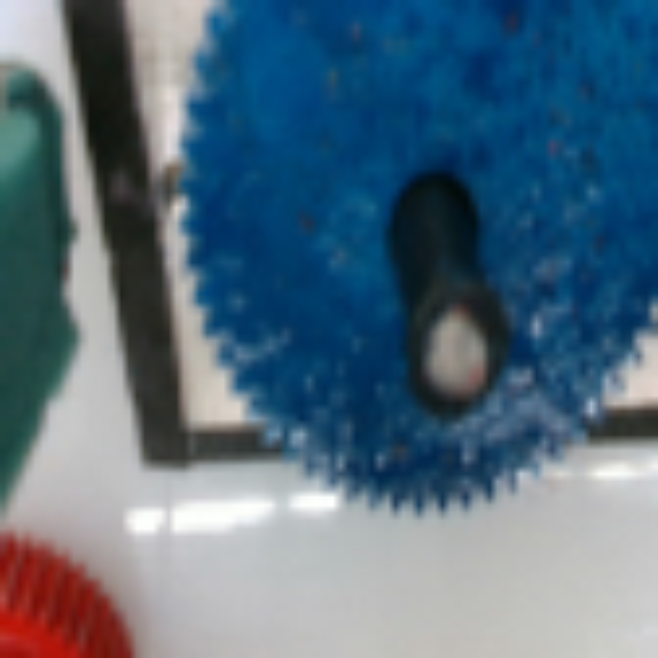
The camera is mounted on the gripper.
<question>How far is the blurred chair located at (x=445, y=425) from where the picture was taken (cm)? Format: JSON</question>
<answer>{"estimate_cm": null}</answer>
<question>Where in the image do you see the white worktop, and how far from the camera (in cm)? Format: JSON</question>
<answer>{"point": [395, 567], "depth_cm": 37.6}</answer>
<question>Less than 60 cm between the lens and the spot at (x=191, y=489)? Format: JSON</question>
<answer>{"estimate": true}</answer>
